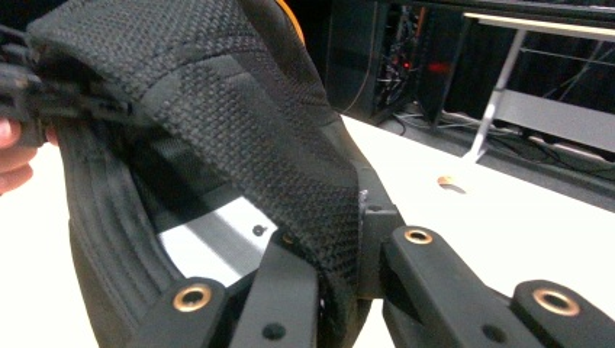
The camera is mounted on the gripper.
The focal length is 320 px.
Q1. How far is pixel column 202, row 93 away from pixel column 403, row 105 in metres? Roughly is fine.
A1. 2.3 m

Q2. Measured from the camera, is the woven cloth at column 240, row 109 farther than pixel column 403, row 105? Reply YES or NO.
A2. NO

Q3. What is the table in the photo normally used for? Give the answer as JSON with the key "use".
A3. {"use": "holding things on a flat surface to work on"}

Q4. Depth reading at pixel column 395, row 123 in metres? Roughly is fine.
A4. 2.1 m

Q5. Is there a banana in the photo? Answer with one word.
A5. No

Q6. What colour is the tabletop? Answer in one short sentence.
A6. The tabletop is white.

